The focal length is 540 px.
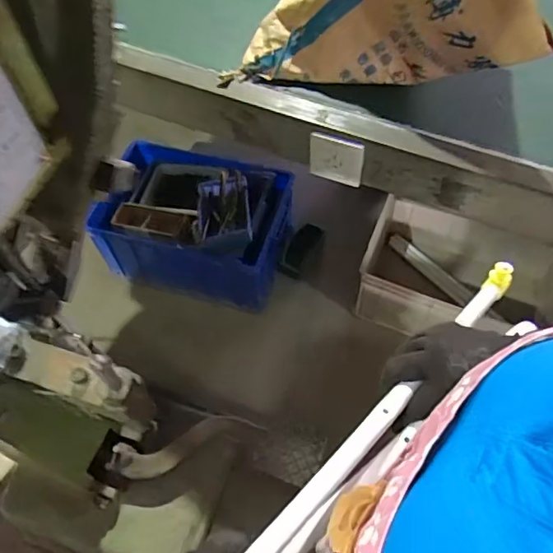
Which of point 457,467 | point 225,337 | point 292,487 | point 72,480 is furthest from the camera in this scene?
point 225,337

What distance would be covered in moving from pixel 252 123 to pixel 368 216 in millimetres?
1139

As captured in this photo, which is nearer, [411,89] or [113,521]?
[411,89]

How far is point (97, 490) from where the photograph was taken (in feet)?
4.09

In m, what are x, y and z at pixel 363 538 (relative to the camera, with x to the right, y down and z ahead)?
(0.044, 0.132, 0.270)

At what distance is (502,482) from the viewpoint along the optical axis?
23.4 centimetres

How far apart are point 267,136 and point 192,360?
873 millimetres

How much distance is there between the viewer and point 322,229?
193.4 cm

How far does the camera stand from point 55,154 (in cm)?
30.0

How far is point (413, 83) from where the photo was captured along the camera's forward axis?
89.1 cm

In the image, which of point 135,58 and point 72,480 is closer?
point 135,58

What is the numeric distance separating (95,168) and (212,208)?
128.1cm

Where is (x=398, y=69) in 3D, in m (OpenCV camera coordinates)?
(0.200, -0.338, 0.876)

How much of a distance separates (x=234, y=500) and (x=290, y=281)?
740 millimetres

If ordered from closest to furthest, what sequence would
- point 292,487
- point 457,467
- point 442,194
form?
1. point 457,467
2. point 442,194
3. point 292,487

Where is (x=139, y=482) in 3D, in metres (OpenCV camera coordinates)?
(-0.329, 0.495, 1.287)

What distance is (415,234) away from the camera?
183.3cm

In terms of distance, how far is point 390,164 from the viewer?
852mm

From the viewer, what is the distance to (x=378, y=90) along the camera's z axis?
0.91 m

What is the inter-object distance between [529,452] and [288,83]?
819mm

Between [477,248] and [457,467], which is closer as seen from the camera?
[457,467]

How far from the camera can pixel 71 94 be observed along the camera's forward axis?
30.6 cm

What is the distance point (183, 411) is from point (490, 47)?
3.683 feet
